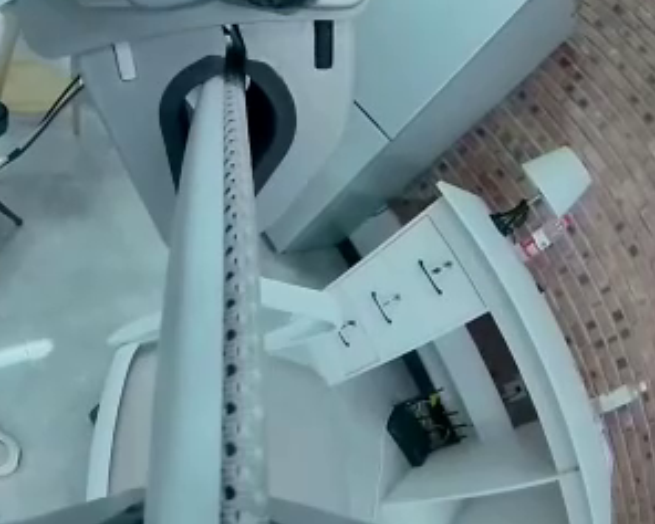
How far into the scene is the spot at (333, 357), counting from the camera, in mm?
Approx. 1245 millimeters
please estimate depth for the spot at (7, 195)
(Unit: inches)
Approx. 29.7 inches
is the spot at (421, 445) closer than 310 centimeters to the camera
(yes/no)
Yes
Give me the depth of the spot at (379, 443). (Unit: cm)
Approx. 131.3 centimeters
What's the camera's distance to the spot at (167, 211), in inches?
Approx. 5.1 inches
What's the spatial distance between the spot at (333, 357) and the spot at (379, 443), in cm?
Approx. 44.3 centimeters
